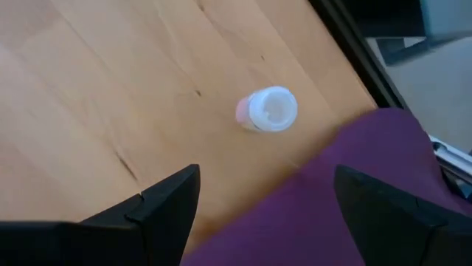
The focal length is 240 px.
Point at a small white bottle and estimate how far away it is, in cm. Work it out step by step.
Position in the image: (266, 110)
Edge pixels: (266, 88), (266, 131)
Size in pixels = 131 - 88 = 43 px
Real size ≈ 3.1 cm
Distance from the camera = focal length · real size / size in pixels = 240 · 3.1 / 43 = 17.3 cm
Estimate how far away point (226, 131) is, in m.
0.223
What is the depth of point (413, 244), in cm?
6.0
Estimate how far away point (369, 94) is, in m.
0.263
